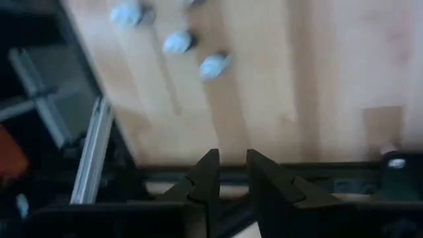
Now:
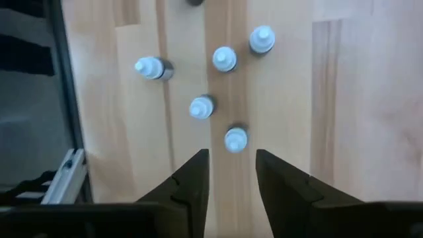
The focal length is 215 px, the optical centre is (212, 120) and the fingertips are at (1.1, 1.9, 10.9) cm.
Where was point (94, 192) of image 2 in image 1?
[122, 131]
